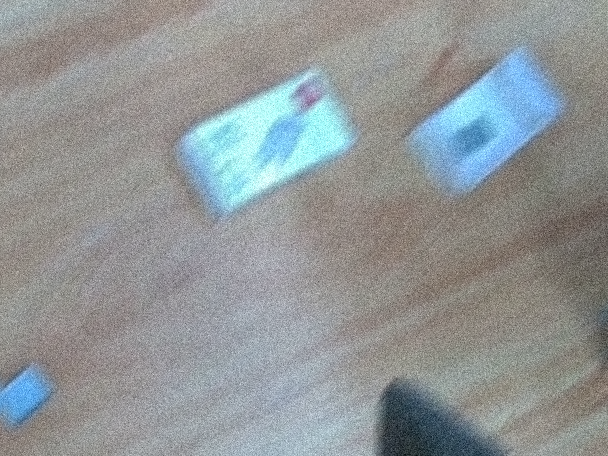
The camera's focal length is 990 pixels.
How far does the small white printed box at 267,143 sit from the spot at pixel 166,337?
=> About 7.6cm.
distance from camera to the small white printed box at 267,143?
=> About 34.8cm.
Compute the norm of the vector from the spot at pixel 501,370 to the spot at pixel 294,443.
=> About 8.7cm.
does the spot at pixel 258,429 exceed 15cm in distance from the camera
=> Yes.
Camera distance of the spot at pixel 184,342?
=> About 34.4cm.
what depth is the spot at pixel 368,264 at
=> About 37.3cm.
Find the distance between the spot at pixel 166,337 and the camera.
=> About 34.2cm.
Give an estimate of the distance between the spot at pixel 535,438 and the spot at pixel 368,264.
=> About 9.3cm.
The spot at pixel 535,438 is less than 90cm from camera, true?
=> Yes.
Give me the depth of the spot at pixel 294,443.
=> About 35.1cm.
